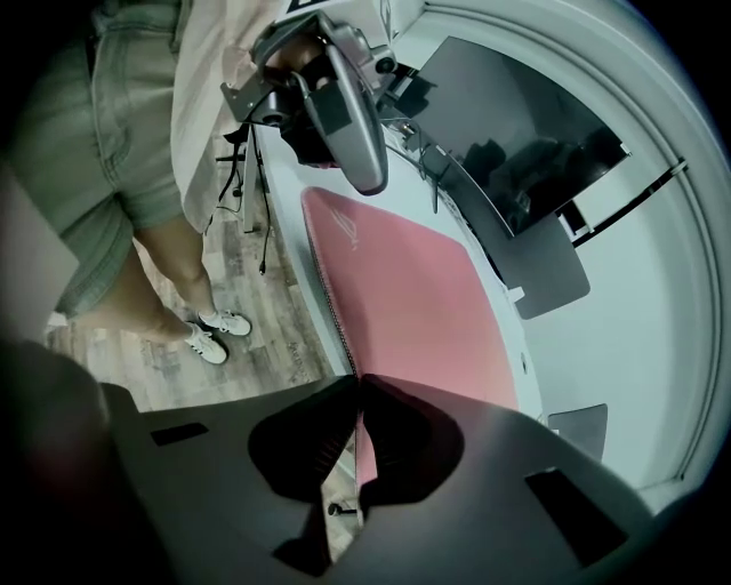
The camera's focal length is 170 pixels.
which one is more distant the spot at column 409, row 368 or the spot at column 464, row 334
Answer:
spot at column 464, row 334
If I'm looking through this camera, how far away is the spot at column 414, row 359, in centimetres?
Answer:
16.6
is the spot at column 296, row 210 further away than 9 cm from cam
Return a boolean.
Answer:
true
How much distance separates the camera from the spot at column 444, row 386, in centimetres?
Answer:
17.9
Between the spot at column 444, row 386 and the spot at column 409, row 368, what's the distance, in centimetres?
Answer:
6.7
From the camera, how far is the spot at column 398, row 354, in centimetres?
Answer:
15.8
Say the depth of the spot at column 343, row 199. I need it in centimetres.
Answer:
21.3
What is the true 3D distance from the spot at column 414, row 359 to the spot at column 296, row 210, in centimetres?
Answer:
19.9
